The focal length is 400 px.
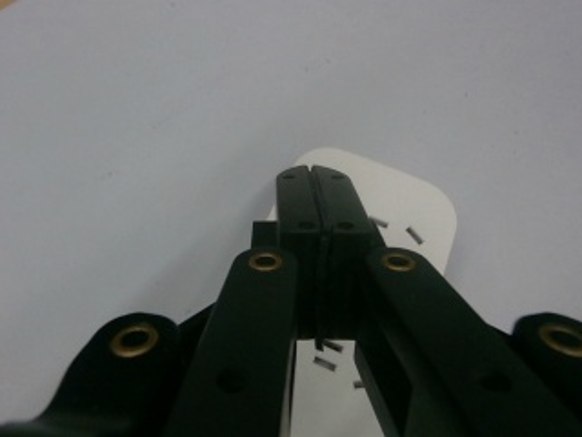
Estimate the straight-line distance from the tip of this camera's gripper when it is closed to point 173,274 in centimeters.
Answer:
8.8

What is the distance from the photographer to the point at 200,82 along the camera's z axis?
21.7cm

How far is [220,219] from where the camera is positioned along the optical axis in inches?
7.25

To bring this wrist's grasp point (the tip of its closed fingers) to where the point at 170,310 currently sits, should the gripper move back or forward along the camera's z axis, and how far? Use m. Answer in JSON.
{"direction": "forward", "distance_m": 0.055}

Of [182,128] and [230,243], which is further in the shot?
[182,128]

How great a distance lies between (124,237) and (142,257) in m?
0.014

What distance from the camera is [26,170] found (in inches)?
7.60

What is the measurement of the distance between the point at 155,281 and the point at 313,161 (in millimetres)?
86

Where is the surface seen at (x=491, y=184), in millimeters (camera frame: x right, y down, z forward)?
(98, -17, 195)

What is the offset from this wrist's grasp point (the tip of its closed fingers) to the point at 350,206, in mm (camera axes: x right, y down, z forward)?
(7, -5, -18)

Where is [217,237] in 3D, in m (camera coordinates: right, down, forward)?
(-0.034, 0.009, 0.181)

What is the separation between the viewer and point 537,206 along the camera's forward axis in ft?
0.627

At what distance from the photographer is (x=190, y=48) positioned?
0.743ft

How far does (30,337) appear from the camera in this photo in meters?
0.162

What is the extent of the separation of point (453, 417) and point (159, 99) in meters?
0.207

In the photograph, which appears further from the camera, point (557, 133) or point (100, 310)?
point (557, 133)

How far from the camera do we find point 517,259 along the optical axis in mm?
181

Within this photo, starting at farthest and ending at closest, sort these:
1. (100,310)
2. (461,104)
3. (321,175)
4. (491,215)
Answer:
(461,104)
(491,215)
(100,310)
(321,175)

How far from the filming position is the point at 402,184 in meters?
0.160

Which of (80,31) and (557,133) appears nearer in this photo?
(557,133)

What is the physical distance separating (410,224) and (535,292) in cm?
7.2

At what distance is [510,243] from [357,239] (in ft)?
0.438

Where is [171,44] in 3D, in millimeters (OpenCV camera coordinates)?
(-70, -101, 228)

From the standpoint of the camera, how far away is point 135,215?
0.604 ft

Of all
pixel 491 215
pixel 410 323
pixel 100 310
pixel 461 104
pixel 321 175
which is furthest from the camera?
pixel 461 104

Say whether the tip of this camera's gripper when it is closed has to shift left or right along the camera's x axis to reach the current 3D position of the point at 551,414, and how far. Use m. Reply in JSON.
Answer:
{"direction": "right", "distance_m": 0.024}

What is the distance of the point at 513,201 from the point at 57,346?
21.6 centimetres
